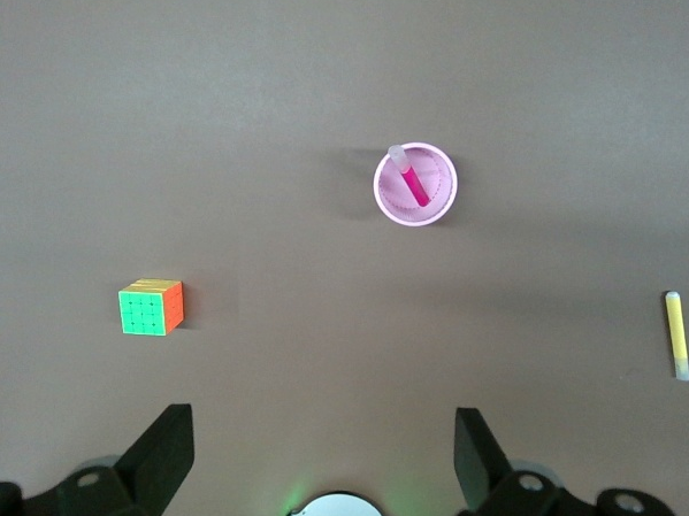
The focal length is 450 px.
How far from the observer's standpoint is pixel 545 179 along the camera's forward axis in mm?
561

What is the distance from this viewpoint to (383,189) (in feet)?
1.878

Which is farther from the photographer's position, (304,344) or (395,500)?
(395,500)

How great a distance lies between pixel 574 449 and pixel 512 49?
0.565 metres

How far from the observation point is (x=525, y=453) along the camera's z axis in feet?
2.144

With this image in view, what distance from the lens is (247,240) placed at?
608mm

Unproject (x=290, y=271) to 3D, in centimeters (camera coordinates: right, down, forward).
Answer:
(-7.4, 1.9, 61.4)

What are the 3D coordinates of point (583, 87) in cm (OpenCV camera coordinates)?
(28.9, -20.5, 53.2)

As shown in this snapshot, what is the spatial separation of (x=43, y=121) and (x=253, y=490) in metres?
0.616

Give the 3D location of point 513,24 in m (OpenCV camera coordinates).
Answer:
(0.199, -0.275, 0.522)

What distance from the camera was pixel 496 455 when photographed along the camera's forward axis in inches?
4.57

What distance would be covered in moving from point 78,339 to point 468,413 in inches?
26.55

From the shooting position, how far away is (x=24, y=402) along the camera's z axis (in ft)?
2.277

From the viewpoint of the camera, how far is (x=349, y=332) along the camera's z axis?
62.8 cm

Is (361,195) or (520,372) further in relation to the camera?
(520,372)

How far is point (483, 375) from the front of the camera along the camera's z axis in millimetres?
629

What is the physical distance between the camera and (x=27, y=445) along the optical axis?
713 mm

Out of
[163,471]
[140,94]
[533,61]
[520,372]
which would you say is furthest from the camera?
[520,372]

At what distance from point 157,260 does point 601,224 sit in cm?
59.7

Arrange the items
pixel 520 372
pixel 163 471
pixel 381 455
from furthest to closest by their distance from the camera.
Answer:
pixel 381 455 > pixel 520 372 > pixel 163 471

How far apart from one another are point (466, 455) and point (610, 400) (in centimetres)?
61.6

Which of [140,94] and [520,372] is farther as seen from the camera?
[520,372]

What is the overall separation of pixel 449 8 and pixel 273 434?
629 millimetres
